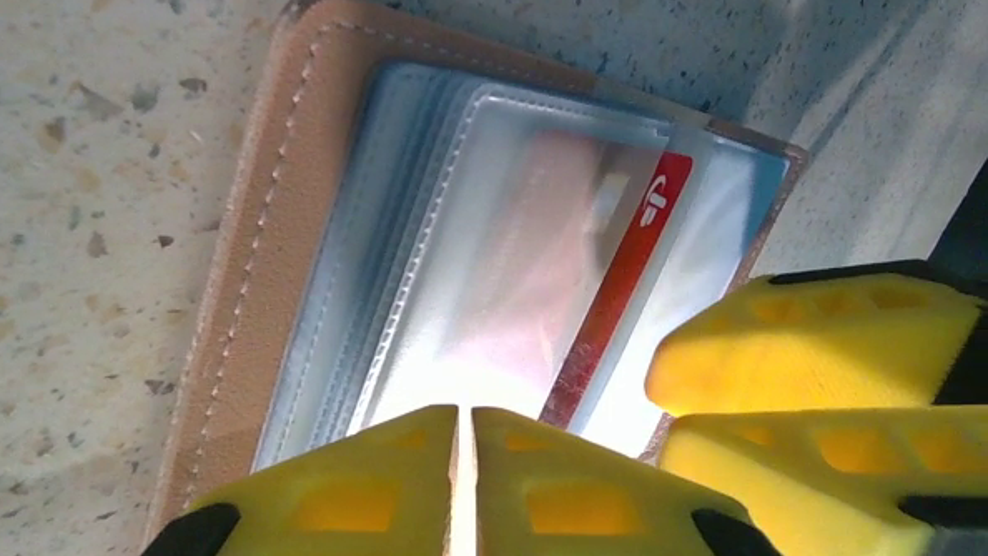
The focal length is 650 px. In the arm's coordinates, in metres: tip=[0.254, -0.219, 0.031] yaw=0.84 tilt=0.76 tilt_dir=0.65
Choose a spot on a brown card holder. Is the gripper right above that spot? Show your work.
Brown card holder: at (331, 37)
Where the gripper would land: (405, 384)
Gap right in the image: about -0.004 m
Gap up in the image: about 0.057 m
Image right, in the arm's axes = (cos(yaw), sin(yaw)) = (cos(0.84), sin(0.84)) = (0.667, 0.745)
Image up, in the arm's axes = (-sin(yaw), cos(yaw)) = (-0.745, 0.667)
Move = gap right * image right + gap up * image up = -0.004 * (0.667, 0.745) + 0.057 * (-0.745, 0.667) = (-0.045, 0.035) m
New position = tip + move = (0.254, -0.219) + (-0.045, 0.035) = (0.209, -0.184) m
Distance to move = sqrt((-0.045)^2 + 0.035^2) = 0.057 m
Lined up (within 0.02 m)? 0.057 >= 0.02, so no
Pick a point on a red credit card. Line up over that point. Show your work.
Red credit card: at (672, 173)
Where the gripper would land: (405, 384)
Gap right in the image: about 0.066 m
Gap up in the image: about 0.012 m
Image right, in the arm's axes = (cos(yaw), sin(yaw)) = (cos(0.84), sin(0.84)) = (0.667, 0.745)
Image up, in the arm's axes = (-sin(yaw), cos(yaw)) = (-0.745, 0.667)
Move = gap right * image right + gap up * image up = 0.066 * (0.667, 0.745) + 0.012 * (-0.745, 0.667) = (0.035, 0.057) m
New position = tip + move = (0.254, -0.219) + (0.035, 0.057) = (0.289, -0.162) m
Distance to move = sqrt(0.035^2 + 0.057^2) = 0.067 m
Lined up to begin with (within 0.02 m)? 0.067 >= 0.02, so no
